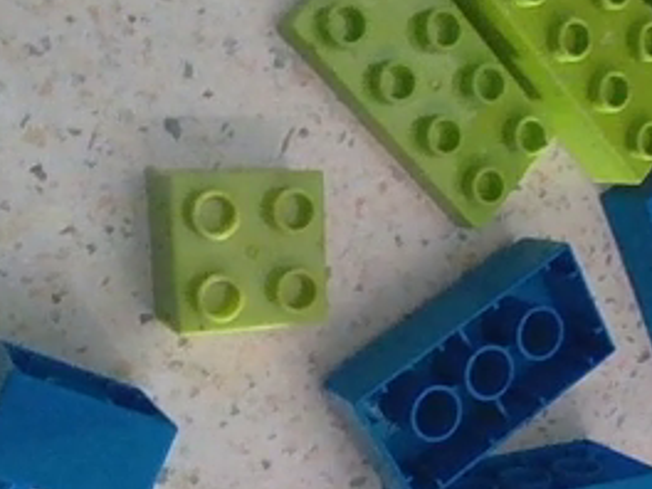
Compared with 5.2 centimeters, is the lime brick at column 235, row 233 wider?

No

left or right: which way does the lime brick at column 235, row 233 go to reach the blue lego at column 487, row 351?

right

To get to the blue lego at column 487, row 351, does the lime brick at column 235, row 233 need to travel up or down in the frame?

down

